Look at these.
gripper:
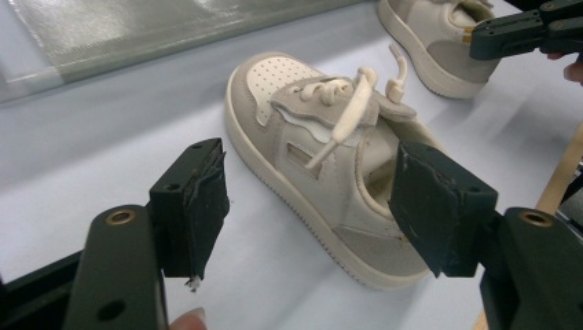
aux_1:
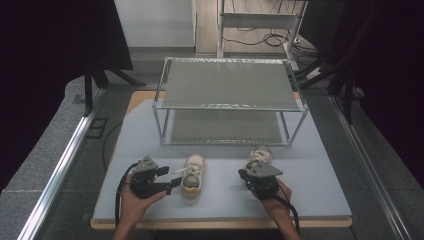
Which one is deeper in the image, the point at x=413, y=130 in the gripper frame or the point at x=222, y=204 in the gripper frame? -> the point at x=413, y=130 in the gripper frame
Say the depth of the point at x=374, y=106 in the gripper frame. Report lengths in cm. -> 12.9 cm
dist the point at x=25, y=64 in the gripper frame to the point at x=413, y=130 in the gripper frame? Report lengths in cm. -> 23.1 cm
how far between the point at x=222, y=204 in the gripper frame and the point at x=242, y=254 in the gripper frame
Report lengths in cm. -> 6.6 cm
